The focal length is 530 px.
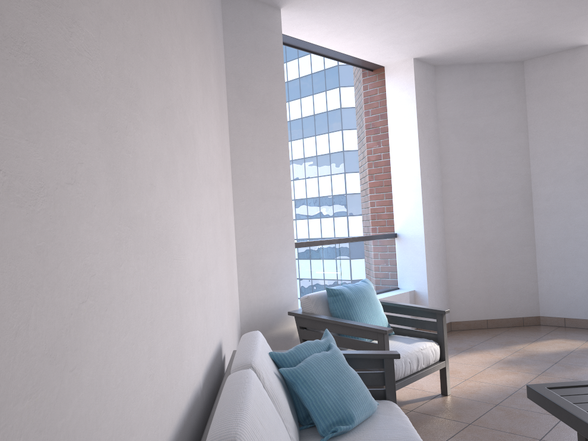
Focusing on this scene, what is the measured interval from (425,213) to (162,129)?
4.41 m

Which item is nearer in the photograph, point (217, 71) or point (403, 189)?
point (217, 71)

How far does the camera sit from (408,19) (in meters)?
4.40

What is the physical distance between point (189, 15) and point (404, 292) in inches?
157

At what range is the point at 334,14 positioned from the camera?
4193 mm

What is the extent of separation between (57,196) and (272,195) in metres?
3.16

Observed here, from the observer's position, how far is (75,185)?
77 centimetres

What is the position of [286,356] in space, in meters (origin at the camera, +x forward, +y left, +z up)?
(2.25, 0.03, -0.58)

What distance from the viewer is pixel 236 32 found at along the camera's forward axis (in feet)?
12.1

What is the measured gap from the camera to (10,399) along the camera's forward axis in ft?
1.82

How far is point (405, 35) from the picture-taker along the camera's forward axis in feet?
15.7

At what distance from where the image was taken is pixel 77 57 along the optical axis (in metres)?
0.81

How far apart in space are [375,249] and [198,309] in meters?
3.74

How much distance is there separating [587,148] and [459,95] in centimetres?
140

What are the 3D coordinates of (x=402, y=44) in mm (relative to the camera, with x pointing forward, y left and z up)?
(5021, -1031, 1669)

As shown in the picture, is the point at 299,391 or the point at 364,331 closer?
the point at 299,391

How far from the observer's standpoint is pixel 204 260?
2.05m

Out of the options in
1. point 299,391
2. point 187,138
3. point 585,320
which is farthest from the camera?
point 585,320

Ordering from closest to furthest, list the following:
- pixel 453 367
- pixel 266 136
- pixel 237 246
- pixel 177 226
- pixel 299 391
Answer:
pixel 177 226, pixel 299 391, pixel 237 246, pixel 266 136, pixel 453 367

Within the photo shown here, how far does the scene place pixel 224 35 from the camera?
11.8ft

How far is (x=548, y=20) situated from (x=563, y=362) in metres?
2.92

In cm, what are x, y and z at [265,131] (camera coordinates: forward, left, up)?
(384, 21, 65)

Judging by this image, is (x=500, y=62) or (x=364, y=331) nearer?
(x=364, y=331)
